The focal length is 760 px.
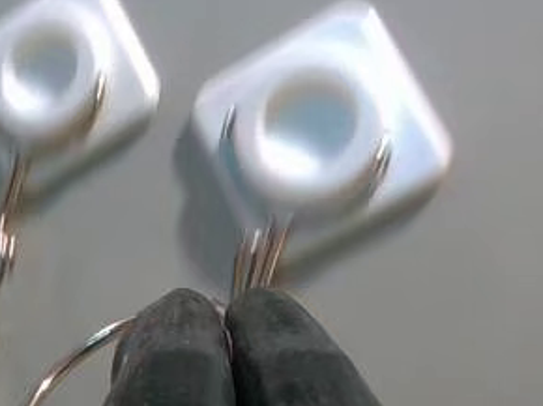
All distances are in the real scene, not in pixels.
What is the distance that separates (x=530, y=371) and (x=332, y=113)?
2.29 inches

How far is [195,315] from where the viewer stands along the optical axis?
87 mm

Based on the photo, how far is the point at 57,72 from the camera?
16.7 centimetres

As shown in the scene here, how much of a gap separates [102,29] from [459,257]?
0.291ft

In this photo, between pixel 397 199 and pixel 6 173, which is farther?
pixel 6 173

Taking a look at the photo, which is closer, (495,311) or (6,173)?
(495,311)

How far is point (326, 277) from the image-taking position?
0.473 feet

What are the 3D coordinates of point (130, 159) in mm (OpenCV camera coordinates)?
(-30, -9, 160)

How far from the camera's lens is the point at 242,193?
152 millimetres

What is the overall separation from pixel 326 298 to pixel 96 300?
0.048m

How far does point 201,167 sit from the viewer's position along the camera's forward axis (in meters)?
0.156

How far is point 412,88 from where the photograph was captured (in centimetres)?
14.7

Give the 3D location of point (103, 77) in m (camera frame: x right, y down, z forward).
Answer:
(-0.036, -0.027, 0.164)

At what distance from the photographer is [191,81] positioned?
0.160 meters

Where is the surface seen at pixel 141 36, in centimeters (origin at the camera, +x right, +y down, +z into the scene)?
(-2.8, -3.6, 16.5)

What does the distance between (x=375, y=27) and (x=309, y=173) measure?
30mm

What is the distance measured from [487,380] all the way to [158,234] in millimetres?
68

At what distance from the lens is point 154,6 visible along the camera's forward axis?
0.164 meters

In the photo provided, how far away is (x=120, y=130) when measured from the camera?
0.530 feet

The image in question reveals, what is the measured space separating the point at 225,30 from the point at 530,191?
0.217 ft
